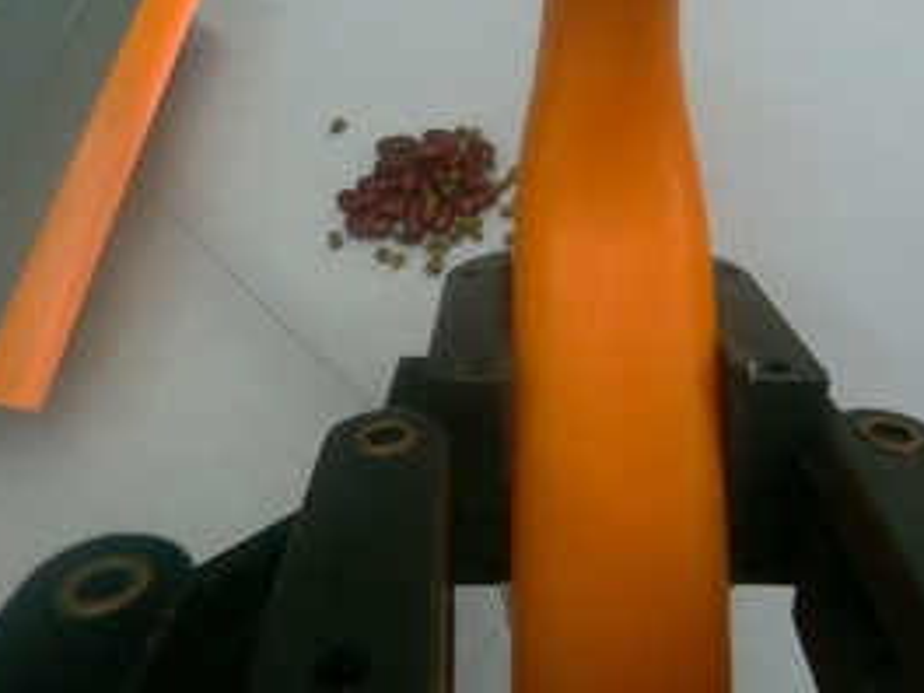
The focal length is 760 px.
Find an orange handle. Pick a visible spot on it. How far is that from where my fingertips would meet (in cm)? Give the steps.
Where the fingertips would meet: pixel (583, 316), depth ≈ 11.2 cm
Orange handle: pixel (621, 495), depth ≈ 7.6 cm
Forward = object depth − fingertip depth = 7.6 − 11.2 = -3.6 cm
Right of the fingertips ≈ 0.1 cm
Down from the fingertips ≈ 1.6 cm
Distance = √(forward² + right² + down²) = √((-3.6)² + 0.1² + 1.6²) = 3.9 cm
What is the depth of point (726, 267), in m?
0.10
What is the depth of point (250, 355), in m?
0.23
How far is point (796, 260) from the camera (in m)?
0.24
